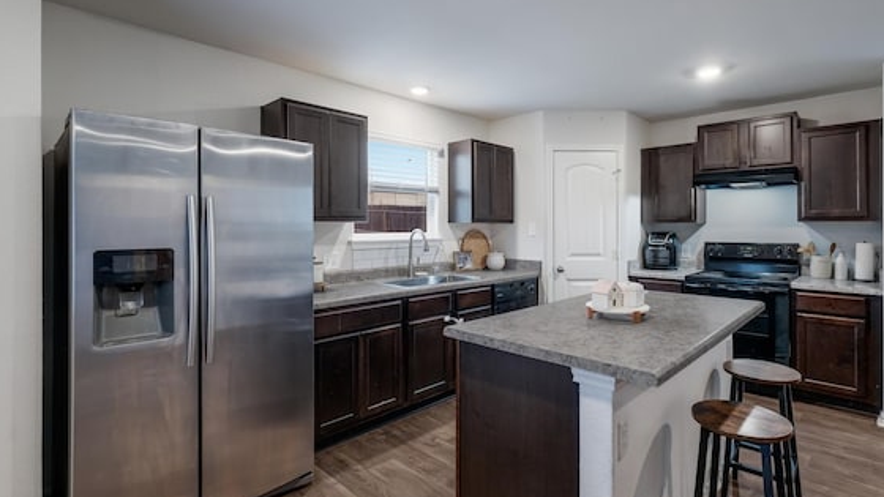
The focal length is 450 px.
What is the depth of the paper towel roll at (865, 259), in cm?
354.7
